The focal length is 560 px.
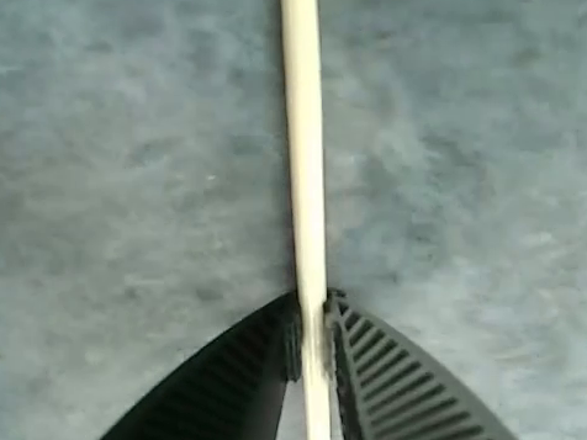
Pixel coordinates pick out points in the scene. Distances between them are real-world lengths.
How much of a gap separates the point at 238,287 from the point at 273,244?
15 mm

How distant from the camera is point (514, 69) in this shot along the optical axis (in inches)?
3.88

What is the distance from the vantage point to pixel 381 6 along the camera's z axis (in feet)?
0.317

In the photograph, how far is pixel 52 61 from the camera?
10.6 centimetres

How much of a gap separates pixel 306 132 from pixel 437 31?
0.030 m

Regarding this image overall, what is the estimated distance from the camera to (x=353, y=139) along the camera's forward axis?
0.112 metres

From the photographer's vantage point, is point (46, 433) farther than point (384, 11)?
Yes

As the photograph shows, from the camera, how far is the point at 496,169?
0.110m

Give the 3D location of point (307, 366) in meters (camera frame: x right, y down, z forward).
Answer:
(0.004, 0.036, 0.138)

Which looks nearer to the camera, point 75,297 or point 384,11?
point 384,11

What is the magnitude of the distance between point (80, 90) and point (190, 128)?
0.022 meters

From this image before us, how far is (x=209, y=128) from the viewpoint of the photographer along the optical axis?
11.0cm

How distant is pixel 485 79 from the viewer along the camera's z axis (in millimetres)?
100

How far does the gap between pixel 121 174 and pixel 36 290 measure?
0.157ft

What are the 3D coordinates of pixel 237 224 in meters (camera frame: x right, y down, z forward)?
(-0.012, 0.001, 0.122)

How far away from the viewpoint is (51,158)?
0.119 m

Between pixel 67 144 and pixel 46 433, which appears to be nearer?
pixel 67 144

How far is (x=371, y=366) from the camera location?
103 millimetres

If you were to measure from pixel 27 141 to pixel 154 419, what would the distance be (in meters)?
0.064

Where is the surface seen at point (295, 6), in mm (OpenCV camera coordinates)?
(0, -36, 95)

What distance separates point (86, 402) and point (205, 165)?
0.095 meters
